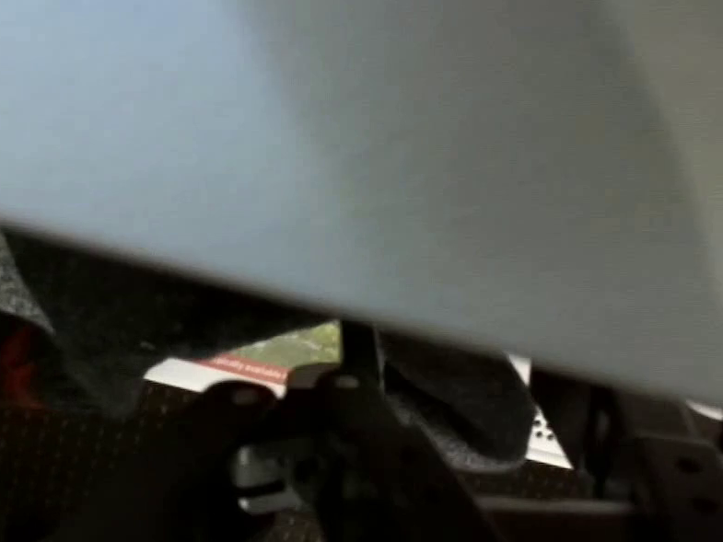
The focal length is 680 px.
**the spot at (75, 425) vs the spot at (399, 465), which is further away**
The spot at (75, 425)

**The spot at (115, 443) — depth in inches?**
3.9 inches

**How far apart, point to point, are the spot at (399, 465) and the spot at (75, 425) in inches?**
36.7 inches

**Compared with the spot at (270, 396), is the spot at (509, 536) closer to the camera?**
Yes

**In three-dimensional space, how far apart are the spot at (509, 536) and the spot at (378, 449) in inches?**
0.8 inches

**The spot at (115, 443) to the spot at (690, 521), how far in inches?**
3.1 inches

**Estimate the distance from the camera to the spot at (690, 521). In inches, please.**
3.3 inches

